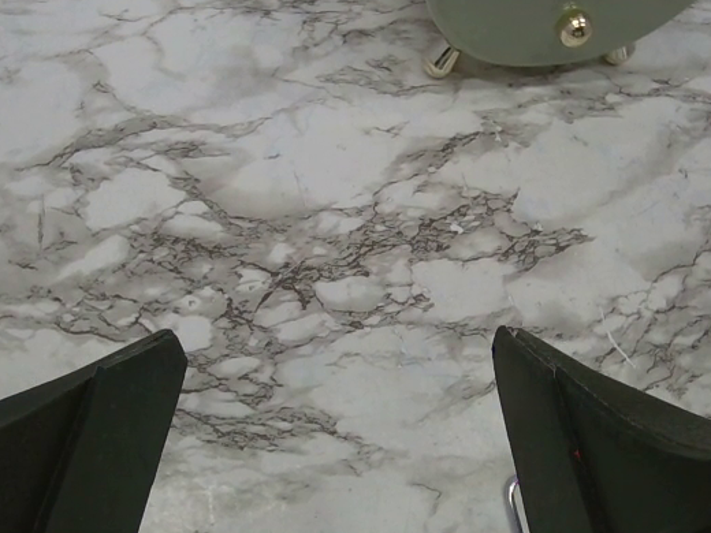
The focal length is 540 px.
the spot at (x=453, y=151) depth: 0.37 m
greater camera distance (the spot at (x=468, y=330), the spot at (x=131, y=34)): the spot at (x=131, y=34)
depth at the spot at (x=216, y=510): 0.25 m
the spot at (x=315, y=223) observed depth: 0.33 m
